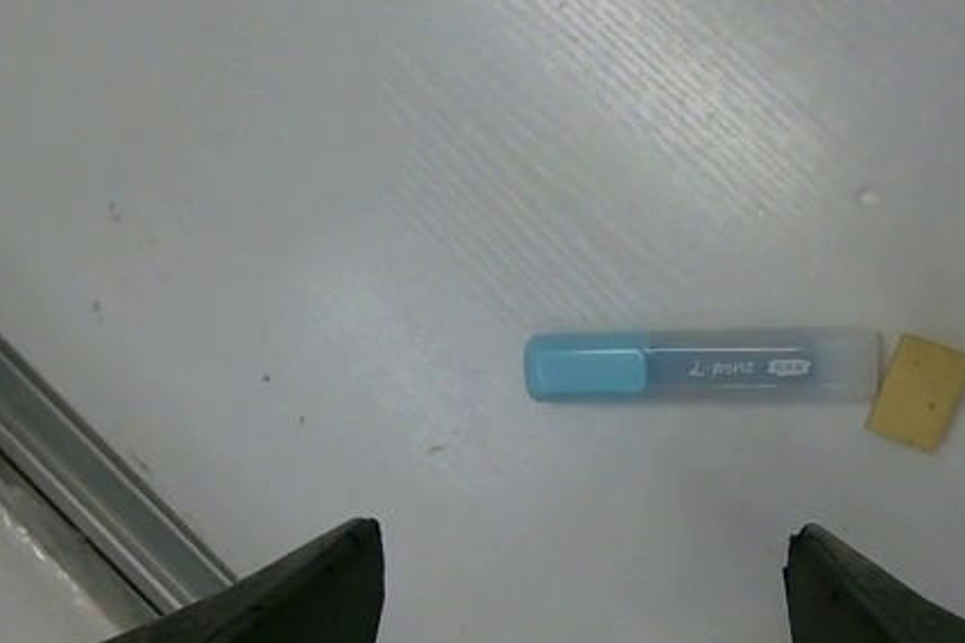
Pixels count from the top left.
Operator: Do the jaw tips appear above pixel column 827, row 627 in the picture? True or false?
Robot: true
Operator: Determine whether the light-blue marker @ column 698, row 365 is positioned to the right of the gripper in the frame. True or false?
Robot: true
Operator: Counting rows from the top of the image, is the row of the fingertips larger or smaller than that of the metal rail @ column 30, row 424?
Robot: larger
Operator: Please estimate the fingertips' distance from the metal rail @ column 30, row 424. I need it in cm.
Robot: 35.0
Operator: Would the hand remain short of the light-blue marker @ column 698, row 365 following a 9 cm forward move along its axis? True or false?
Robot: true
